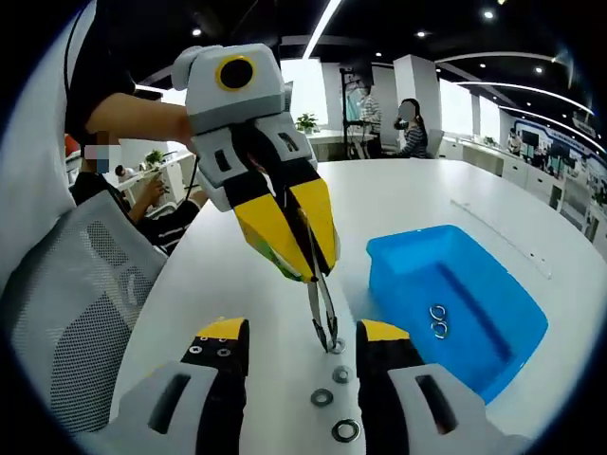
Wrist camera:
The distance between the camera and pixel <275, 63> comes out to 10.7 cm.
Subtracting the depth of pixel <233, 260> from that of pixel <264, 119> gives -11.8 cm.
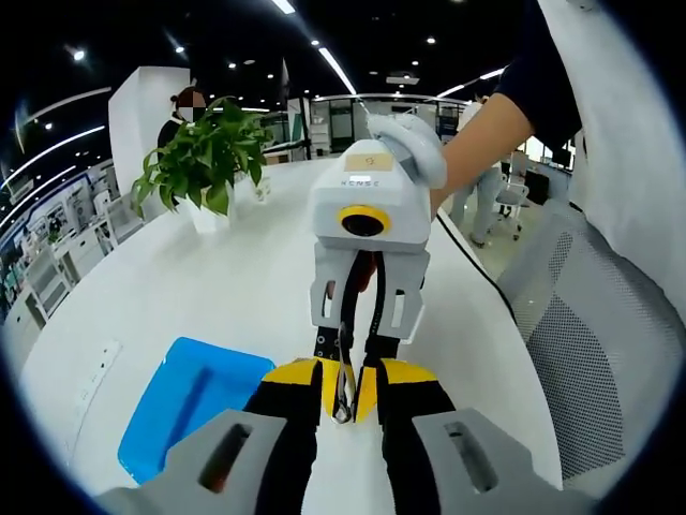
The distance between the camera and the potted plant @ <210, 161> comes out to 34.3 cm.
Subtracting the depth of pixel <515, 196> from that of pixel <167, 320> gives -153.2 cm.
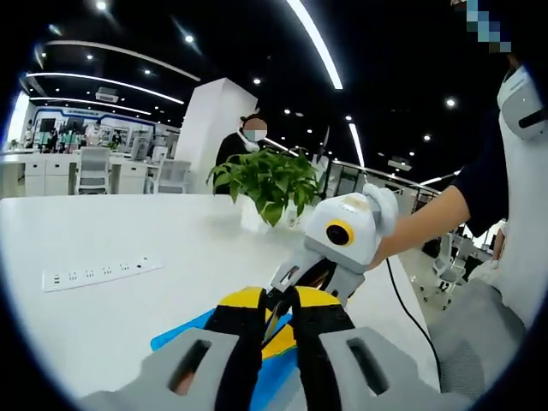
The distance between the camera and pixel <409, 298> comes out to 36.1 cm.
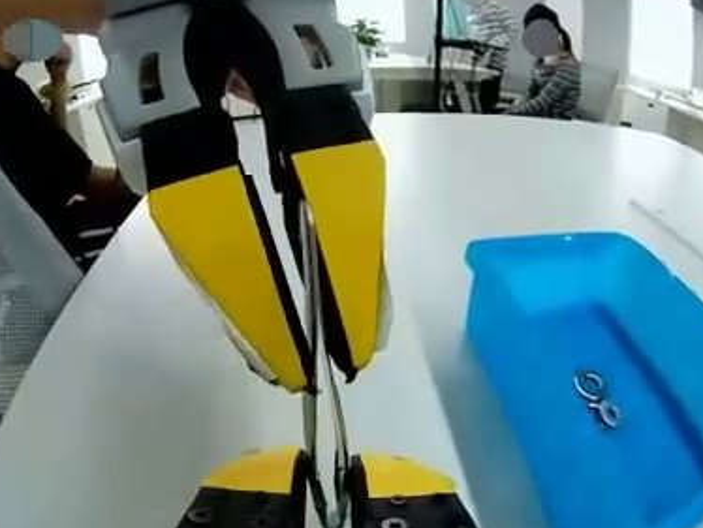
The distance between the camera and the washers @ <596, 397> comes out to 16.5 cm.
